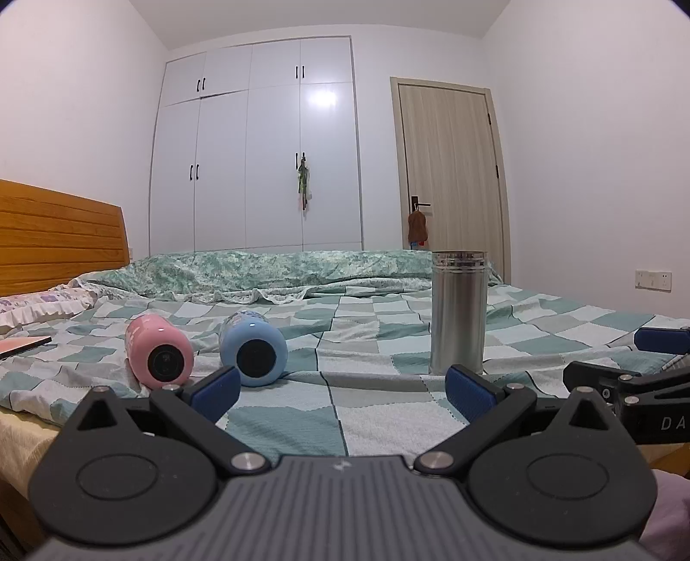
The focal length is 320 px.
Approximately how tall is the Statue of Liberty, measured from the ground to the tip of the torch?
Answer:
The Statue of Liberty is approximately 93 metres tall from the ground to the tip of the torch.
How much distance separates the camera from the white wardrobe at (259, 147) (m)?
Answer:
2.21 metres.
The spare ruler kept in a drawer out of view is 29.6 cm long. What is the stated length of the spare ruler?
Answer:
29.6 cm
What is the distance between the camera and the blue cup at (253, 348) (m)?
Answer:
0.34 metres.
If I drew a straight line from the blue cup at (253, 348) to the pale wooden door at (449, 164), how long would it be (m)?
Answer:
2.36 metres.
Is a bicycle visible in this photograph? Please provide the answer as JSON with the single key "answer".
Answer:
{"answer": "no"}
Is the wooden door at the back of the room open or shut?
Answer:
The wooden door is shut.
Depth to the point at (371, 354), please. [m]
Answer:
0.43 metres.
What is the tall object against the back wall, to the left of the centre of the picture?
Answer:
It is a large white wardrobe.
